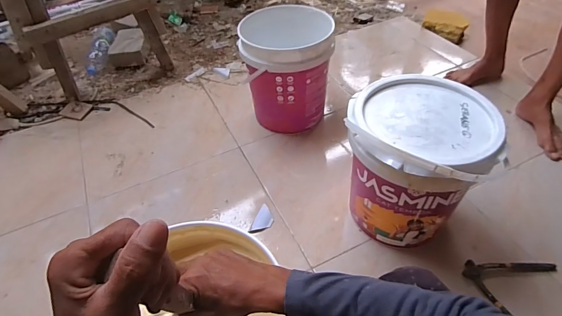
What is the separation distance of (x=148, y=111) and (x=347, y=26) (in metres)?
1.058

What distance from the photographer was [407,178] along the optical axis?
0.651 metres

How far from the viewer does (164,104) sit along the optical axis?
132.8cm

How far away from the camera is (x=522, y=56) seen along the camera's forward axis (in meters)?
1.476

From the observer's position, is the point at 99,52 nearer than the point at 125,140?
No

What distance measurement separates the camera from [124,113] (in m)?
1.297

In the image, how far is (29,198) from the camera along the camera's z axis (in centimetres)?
103.5

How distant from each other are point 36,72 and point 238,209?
1.187 m

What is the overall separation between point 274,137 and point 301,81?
0.774 ft

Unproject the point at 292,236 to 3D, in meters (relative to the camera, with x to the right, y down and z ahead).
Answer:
(0.030, 0.211, 0.911)

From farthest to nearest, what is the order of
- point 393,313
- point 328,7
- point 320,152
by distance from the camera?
point 328,7 → point 320,152 → point 393,313

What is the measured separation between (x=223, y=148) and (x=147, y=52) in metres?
0.677

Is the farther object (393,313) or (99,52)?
(99,52)

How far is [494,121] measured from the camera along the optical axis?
69.0cm

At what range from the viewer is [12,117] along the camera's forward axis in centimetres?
132.9

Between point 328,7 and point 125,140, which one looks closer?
point 125,140

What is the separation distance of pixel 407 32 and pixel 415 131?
1151 mm

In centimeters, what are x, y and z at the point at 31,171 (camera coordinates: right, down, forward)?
(-81.0, 4.4, 110.5)

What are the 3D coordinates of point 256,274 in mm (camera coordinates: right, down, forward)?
(-30, 140, 411)

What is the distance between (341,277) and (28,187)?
3.558ft

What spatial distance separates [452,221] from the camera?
905 mm

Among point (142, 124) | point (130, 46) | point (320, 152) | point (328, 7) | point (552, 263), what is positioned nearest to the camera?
point (552, 263)

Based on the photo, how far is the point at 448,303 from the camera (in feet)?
1.210
